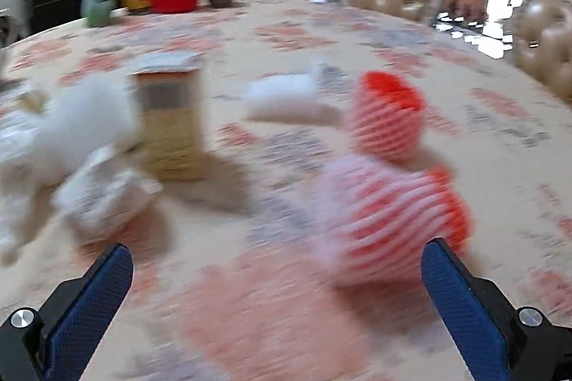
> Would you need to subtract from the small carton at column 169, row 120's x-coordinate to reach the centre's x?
no
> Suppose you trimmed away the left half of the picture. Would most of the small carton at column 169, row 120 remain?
no
